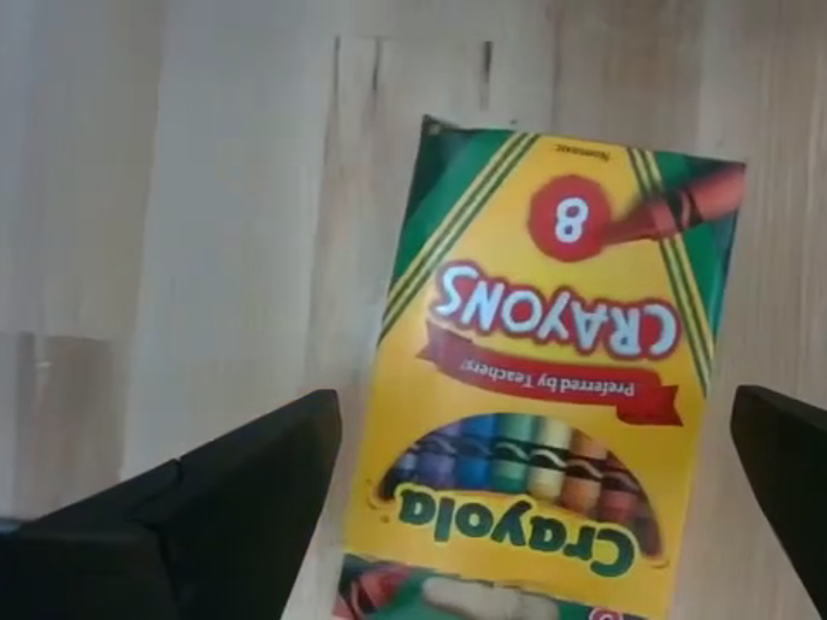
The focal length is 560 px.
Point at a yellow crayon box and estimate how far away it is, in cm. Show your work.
Location: (541, 379)
Endpoints: (376, 362), (700, 420)
Size in pixels = √((700 − 376)² + (420 − 362)²) = 329 px
Real size ≈ 7.0 cm
Depth = focal length × real size ÷ size in pixels = 560 × 7.0 ÷ 329 = 11.9 cm
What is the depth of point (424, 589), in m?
0.121
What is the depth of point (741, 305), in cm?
12.6
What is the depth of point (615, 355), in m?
0.116
